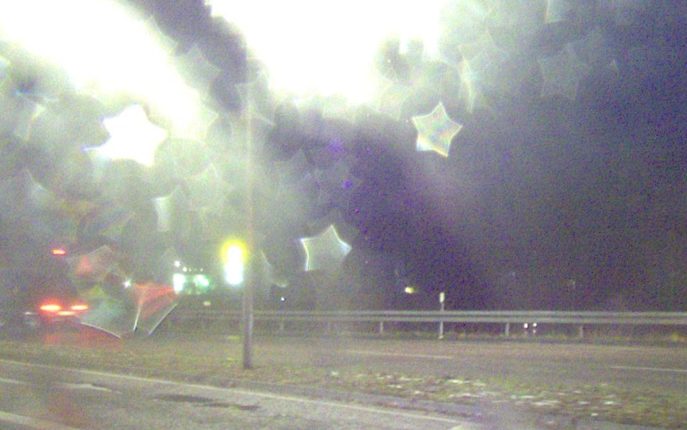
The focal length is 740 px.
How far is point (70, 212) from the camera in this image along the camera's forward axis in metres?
32.3

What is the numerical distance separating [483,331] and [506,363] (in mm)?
9522

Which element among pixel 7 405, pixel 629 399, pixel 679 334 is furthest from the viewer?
pixel 679 334

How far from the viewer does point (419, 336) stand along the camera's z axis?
69.1ft

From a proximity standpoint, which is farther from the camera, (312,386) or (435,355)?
(435,355)

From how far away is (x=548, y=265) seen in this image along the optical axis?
26.2 m

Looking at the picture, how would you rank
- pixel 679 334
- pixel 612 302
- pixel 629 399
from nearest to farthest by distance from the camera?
pixel 629 399 < pixel 679 334 < pixel 612 302

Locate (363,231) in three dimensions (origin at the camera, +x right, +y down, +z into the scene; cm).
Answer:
(155, 121, 5425)

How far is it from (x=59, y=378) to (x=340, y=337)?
11220 millimetres

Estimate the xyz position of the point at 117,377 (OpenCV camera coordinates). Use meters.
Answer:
(-3.72, 2.61, 12.15)

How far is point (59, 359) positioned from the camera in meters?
14.5

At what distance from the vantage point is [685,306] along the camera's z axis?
21485 mm

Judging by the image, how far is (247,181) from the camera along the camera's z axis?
472 inches

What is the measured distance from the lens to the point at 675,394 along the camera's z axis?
780cm

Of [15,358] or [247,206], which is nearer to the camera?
[247,206]

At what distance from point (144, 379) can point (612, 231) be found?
6597 cm

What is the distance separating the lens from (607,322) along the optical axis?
18.7 m

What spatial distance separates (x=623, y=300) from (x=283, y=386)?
52.0 feet

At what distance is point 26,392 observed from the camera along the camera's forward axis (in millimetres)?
10367

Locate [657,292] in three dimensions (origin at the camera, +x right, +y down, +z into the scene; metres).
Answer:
(10.82, 2.59, 24.75)

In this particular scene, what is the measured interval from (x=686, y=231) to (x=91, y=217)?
2370 centimetres

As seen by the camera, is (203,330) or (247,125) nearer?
(247,125)

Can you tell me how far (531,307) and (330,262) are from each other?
55.8m
